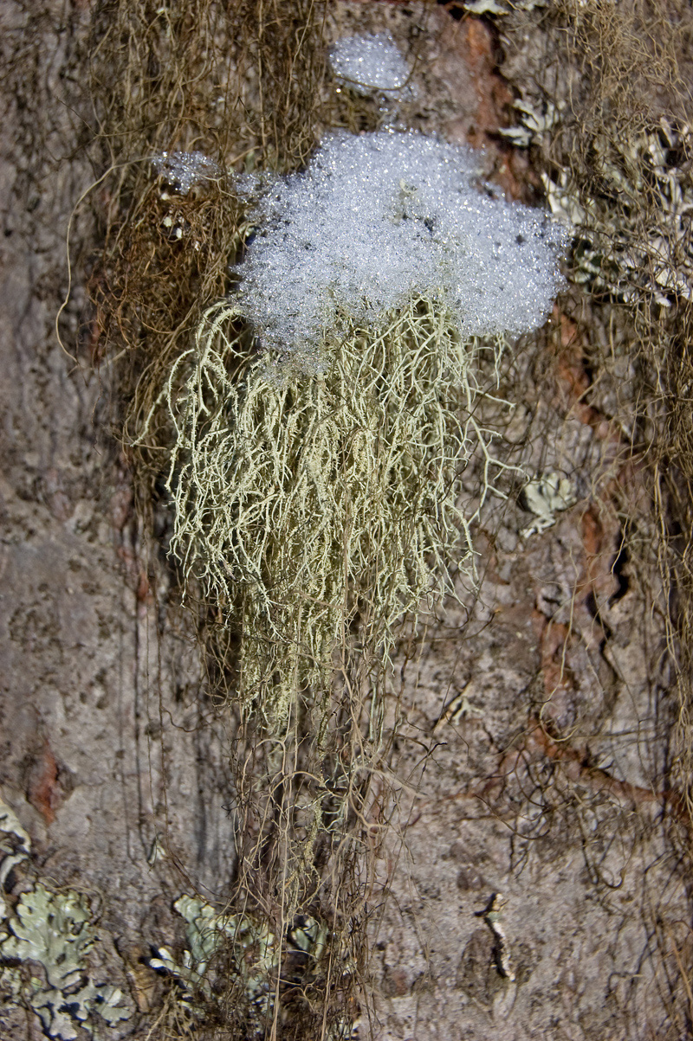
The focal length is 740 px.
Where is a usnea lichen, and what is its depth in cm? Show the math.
Location: (349, 403)
Opposite edges: (253, 703), (432, 141)
Size in pixels = √((432 − 253)² + (703 − 141)²) = 590 px
Actual size ≈ 9.3 cm
Distance = focal length × actual size ÷ size in pixels = 740 × 9.3 ÷ 590 = 11.7 cm
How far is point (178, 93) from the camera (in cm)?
11.7
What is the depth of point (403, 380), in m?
0.114
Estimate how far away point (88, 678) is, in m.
0.127
